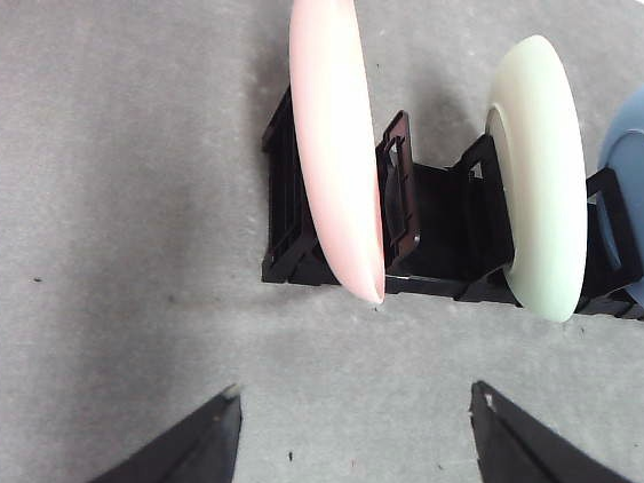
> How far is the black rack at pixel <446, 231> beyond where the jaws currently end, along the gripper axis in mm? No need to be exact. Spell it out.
Three hundred twenty-two millimetres
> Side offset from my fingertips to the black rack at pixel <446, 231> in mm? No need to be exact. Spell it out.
Seventy-five millimetres to the right
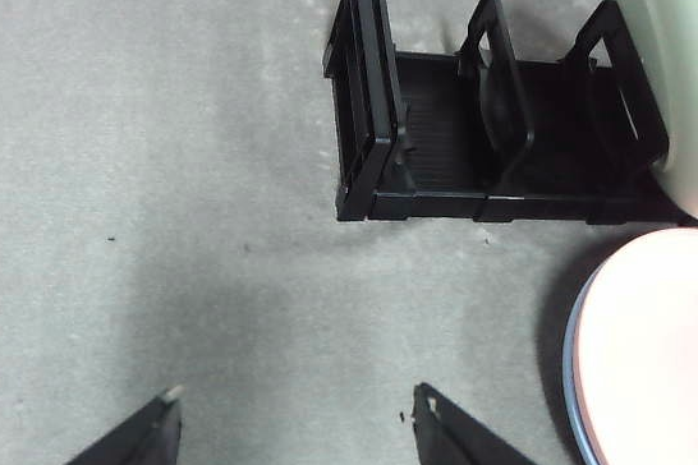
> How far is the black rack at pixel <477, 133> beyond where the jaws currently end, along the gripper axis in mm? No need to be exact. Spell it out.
Two hundred seventy millimetres
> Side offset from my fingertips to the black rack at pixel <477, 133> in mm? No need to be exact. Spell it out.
One hundred twelve millimetres to the right
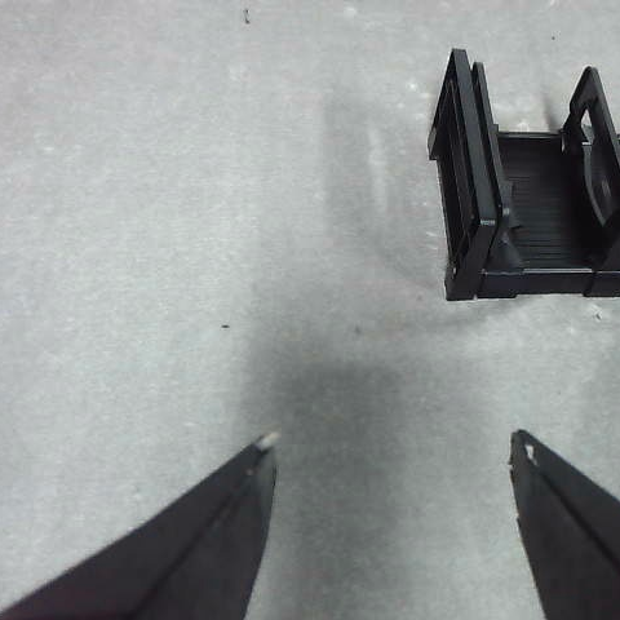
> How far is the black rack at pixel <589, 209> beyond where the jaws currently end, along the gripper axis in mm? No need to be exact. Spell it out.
Two hundred fifty-seven millimetres
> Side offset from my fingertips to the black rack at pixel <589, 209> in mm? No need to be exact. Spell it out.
One hundred nineteen millimetres to the right
